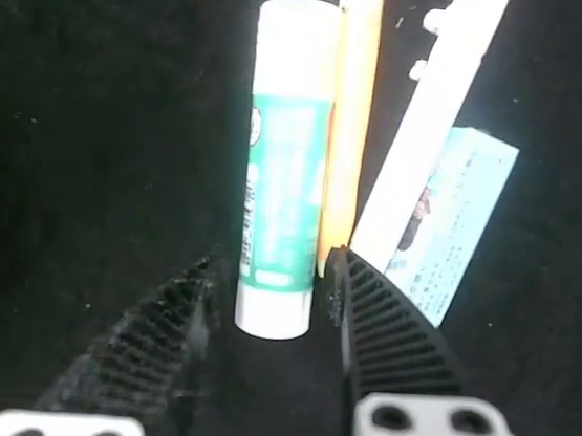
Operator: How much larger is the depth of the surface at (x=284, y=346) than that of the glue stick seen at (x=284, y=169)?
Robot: 1.1 inches
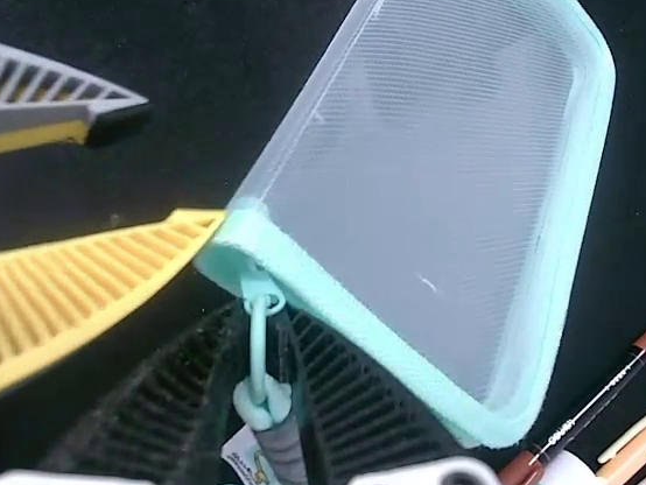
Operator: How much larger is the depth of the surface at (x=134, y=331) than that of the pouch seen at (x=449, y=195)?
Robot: 1.3 inches
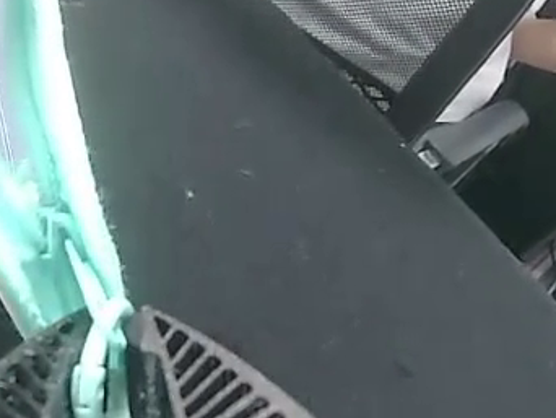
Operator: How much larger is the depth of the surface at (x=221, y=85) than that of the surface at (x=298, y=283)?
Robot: 2.9 inches
